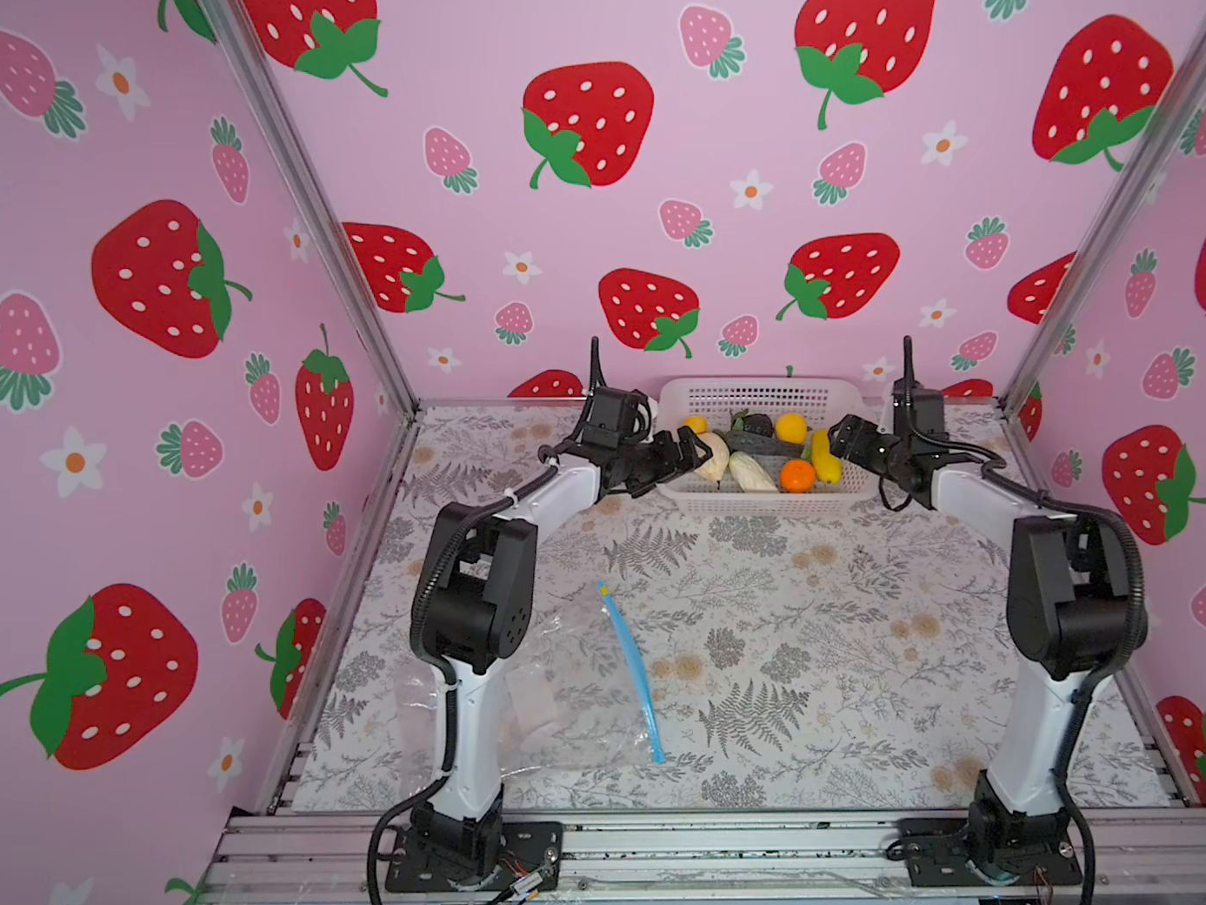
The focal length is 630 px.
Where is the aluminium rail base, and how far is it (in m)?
(271, 878), 0.747 m
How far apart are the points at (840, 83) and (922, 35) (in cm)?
10.9
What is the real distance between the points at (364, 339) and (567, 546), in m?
0.52
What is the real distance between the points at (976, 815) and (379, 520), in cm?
98.0
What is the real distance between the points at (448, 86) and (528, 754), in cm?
89.3
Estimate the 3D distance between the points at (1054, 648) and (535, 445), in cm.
88.6
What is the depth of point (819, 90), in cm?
85.4
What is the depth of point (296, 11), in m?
0.78
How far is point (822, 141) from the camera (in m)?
0.90
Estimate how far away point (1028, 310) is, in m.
1.12
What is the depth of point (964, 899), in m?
0.74
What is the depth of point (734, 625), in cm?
95.2
